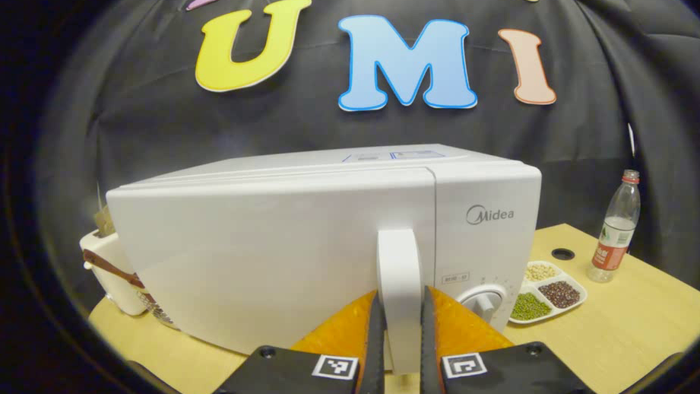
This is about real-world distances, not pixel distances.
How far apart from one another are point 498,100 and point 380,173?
24.10 inches

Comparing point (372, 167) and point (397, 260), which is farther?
point (372, 167)

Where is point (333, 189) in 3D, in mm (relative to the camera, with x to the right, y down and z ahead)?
(-9, -4, 132)

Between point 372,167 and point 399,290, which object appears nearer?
point 399,290

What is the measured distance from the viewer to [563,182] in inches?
20.65

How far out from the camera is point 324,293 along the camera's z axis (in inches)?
5.99

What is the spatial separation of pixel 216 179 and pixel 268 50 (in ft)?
1.783

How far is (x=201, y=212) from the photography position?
0.146 meters

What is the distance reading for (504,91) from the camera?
514 mm

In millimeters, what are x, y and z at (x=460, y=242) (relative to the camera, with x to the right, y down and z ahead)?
(67, 33, 136)

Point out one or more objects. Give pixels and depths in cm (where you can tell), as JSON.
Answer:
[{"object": "white microwave oven", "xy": [279, 245], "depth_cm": 14.5}, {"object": "upright white door handle", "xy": [399, 268], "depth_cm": 11.5}, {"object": "red label", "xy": [609, 256]}, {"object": "white container", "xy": [121, 295]}]

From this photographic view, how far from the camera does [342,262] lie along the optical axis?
0.472ft

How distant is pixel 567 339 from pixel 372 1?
934mm

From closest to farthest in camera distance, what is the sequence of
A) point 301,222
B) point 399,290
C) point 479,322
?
1. point 479,322
2. point 399,290
3. point 301,222

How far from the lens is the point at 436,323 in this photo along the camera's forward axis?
9.6cm

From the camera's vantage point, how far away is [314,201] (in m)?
0.134

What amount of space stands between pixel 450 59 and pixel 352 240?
0.626 meters

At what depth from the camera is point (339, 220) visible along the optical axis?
0.136 metres
